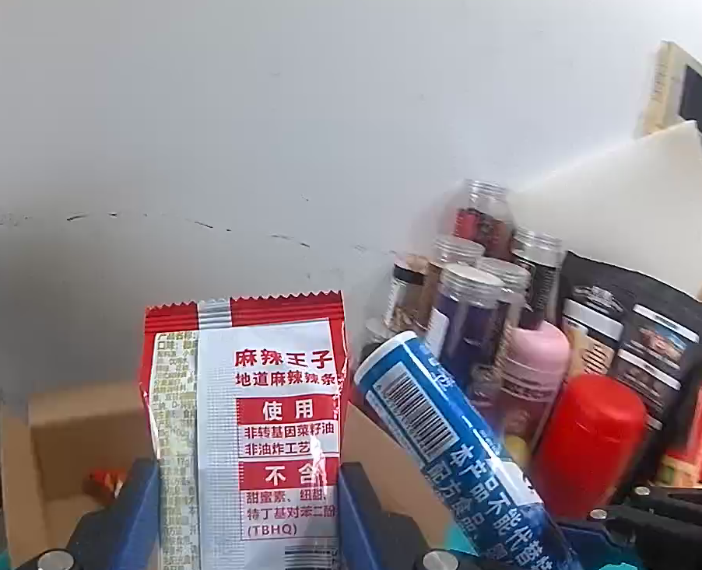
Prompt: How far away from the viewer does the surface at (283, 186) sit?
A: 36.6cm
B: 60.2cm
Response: B

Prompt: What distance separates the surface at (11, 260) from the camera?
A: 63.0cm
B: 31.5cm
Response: A

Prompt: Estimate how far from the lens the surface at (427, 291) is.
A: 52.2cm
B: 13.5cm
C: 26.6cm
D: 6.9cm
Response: A

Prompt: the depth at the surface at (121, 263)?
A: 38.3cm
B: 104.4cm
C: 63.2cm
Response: C

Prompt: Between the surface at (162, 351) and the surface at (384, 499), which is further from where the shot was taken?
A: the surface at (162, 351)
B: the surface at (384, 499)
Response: B

